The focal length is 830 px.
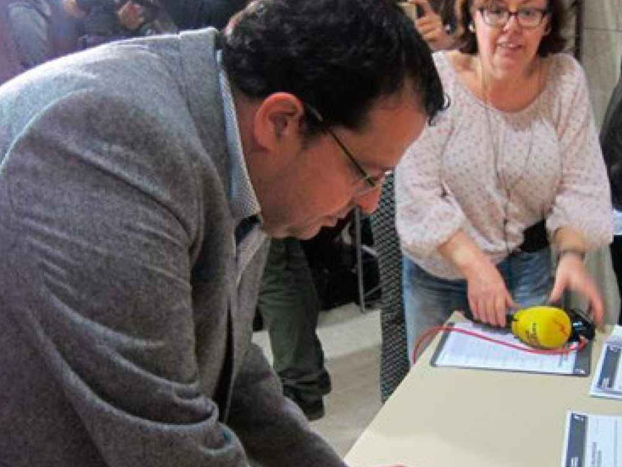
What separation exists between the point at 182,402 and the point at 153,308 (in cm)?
8

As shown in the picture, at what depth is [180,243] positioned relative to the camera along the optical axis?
27.0 inches

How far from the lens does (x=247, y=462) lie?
770 millimetres

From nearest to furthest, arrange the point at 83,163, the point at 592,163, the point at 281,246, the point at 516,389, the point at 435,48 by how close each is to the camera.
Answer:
the point at 83,163 < the point at 516,389 < the point at 592,163 < the point at 435,48 < the point at 281,246

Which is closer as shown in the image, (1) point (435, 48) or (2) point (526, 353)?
(2) point (526, 353)

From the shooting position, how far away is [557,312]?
58.5 inches

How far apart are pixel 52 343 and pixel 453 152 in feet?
3.84

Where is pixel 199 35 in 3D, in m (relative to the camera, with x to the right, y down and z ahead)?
(-0.11, -0.19, 0.83)

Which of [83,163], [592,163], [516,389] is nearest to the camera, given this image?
[83,163]

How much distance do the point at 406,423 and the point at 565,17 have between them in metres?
0.92

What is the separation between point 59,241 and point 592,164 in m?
1.32

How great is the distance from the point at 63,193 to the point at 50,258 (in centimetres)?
5

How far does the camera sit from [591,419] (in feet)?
4.11

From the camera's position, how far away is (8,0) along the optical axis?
2.91m

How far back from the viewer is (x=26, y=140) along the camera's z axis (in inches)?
26.0

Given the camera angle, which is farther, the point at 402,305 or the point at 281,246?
the point at 281,246

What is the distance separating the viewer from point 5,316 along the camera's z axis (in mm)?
710

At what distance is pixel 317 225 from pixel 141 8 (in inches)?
82.6

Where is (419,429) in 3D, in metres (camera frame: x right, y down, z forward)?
(0.17, 0.30, 1.26)

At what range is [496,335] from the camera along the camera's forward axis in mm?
1572

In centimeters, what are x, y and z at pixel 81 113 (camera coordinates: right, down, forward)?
(-18, -9, 67)

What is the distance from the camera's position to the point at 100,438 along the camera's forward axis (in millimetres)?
674

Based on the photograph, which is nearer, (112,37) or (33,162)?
(33,162)
